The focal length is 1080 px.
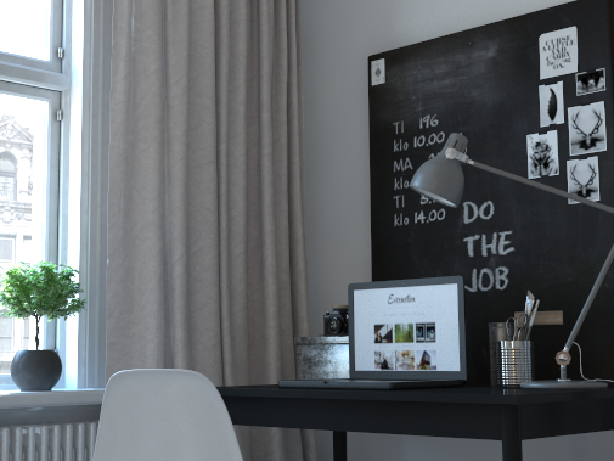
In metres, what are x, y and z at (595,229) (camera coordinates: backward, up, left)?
(-3.16, 0.00, -0.84)

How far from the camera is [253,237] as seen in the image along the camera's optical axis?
383 cm

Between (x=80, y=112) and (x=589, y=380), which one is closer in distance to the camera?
(x=589, y=380)

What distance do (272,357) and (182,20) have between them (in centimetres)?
118

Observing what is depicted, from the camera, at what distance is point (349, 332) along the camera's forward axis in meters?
3.37

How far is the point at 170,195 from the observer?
11.5ft

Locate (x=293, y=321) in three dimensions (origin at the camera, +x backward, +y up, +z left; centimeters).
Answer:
(-388, -33, 5)

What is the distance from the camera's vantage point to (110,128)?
11.2ft

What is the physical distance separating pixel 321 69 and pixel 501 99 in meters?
0.89

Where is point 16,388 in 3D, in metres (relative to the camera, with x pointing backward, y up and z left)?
(-3.42, -0.50, 0.92)

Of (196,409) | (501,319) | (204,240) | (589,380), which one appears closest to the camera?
(196,409)

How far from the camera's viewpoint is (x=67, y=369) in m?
3.54

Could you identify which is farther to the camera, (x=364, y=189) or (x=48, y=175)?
(x=364, y=189)

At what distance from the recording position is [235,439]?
2.58 meters

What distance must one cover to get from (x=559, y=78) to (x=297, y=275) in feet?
3.87

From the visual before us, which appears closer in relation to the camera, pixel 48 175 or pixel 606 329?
pixel 606 329

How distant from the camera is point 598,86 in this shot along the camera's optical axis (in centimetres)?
318

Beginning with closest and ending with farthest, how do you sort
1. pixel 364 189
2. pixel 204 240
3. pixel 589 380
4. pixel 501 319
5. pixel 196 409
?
pixel 196 409 < pixel 589 380 < pixel 501 319 < pixel 204 240 < pixel 364 189

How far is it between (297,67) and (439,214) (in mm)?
859

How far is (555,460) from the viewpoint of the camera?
3.27 meters

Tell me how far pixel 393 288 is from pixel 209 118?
0.90m

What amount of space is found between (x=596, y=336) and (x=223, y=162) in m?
1.36

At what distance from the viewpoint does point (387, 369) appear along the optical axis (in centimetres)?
325
